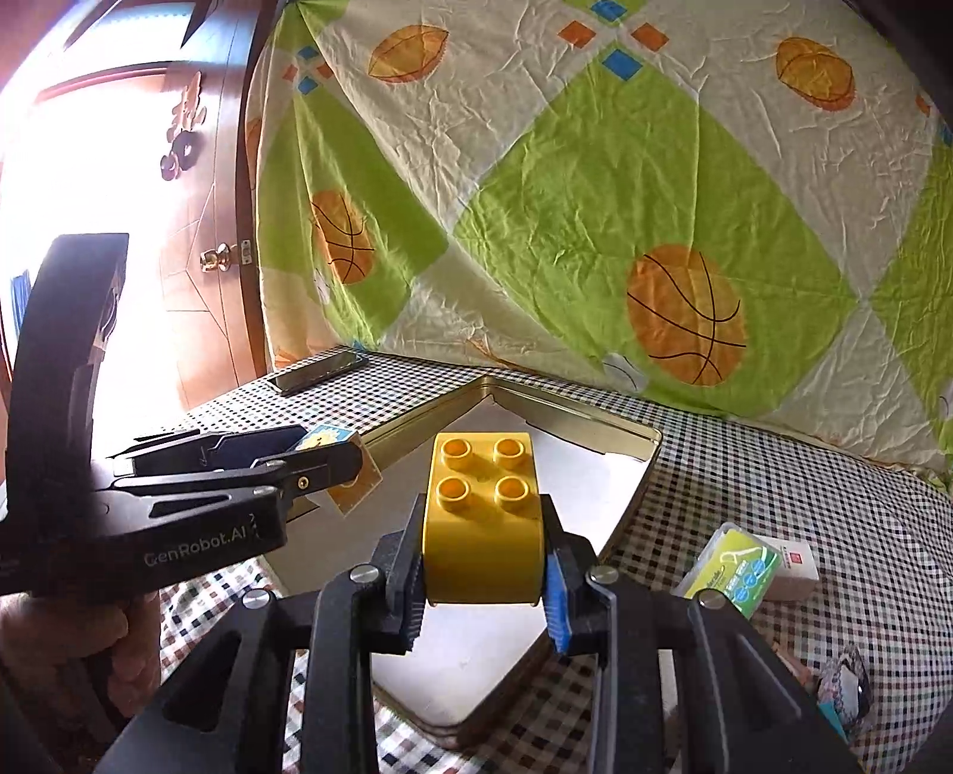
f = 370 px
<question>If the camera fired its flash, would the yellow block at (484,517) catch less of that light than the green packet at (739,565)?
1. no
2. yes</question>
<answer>1</answer>
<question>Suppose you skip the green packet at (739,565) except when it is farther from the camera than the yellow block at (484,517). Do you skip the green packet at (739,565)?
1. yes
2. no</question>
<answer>2</answer>
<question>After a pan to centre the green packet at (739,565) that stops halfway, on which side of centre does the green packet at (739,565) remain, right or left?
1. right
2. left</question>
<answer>1</answer>
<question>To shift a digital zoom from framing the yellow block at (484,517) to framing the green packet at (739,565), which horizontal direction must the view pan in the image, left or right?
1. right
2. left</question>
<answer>1</answer>
